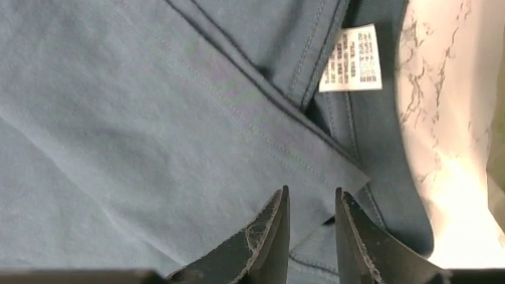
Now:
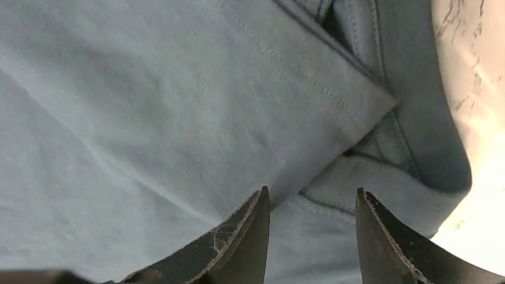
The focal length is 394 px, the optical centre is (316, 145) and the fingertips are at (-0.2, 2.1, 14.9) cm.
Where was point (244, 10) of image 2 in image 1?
[240, 101]
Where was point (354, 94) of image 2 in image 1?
[333, 170]
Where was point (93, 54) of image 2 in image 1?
[113, 134]
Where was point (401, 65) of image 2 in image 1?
[371, 146]
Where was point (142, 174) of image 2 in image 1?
[149, 235]
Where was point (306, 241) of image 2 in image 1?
out of view
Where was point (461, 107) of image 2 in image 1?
[424, 181]
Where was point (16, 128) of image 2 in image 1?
[40, 191]
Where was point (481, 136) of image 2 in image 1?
[442, 206]
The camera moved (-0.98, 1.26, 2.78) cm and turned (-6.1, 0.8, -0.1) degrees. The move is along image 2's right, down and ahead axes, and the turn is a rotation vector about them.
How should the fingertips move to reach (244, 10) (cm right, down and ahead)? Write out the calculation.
In image 1: (240, 101)
Lens distortion: small
Without the rotation = (240, 101) rotated by (6.1, -0.8, 0.1) degrees = (233, 58)
Parallax in y = 58 - 10 = 48 px
Pixels from centre = 58 - 145 = -87 px
Depth = (focal length × move down - pixels from centre × move ahead) / parallax = (394 × 1.26 - (-87) × 2.78) / 48 = (496.44 - (-241.86)) / 48 = 738.3 / 48 = 15.4 cm
Right of the camera = (x - centre x) × depth / focal length = (244 - 316) × 15.4 / 394 = -2.8 cm
Down from the camera = (y - centre y) × depth / focal length = (10 - 145) × 15.4 / 394 = -5.3 cm
From the fingertips = (right, down, depth) - fingertips = (-2.8, -5.3, 15.4) - (-0.2, 2.1, 14.9) = (-2.6, -7.4, 0.5) cm
Between the fingers? no
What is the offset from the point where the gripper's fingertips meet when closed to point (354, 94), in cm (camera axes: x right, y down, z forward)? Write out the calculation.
In image 1: (333, 170)
Lens distortion: small
Without the rotation = (333, 170) rotated by (6.1, -0.8, 0.1) degrees = (327, 128)
Parallax in y = 128 - 94 = 34 px
Pixels from centre = 128 - 145 = -17 px
Depth = (focal length × move down - pixels from centre × move ahead) / parallax = (394 × 1.26 - (-17) × 2.78) / 34 = (496.44 - (-47.26)) / 34 = 543.7 / 34 = 16.0 cm
Right of the camera = (x - centre x) × depth / focal length = (354 - 316) × 16.0 / 394 = 1.5 cm
Down from the camera = (y - centre y) × depth / focal length = (94 - 145) × 16.0 / 394 = -2.1 cm
From the fingertips = (right, down, depth) - fingertips = (1.5, -2.1, 16.0) - (-0.2, 2.1, 14.9) = (1.7, -4.2, 1.1) cm
Between the fingers? no
